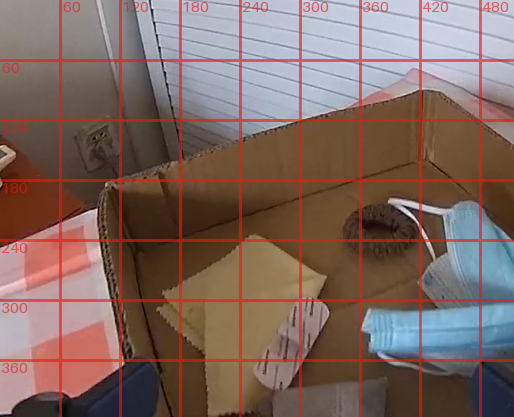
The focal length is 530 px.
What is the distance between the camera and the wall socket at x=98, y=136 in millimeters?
1013
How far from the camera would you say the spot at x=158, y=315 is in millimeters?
319
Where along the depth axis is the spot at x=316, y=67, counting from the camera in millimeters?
688
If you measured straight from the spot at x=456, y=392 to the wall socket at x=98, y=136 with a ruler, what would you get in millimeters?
904
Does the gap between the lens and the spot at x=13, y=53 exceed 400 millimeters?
yep
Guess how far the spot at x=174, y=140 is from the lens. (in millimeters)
1078
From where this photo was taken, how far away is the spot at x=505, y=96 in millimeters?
502
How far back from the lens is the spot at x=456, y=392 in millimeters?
243
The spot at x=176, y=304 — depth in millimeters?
319
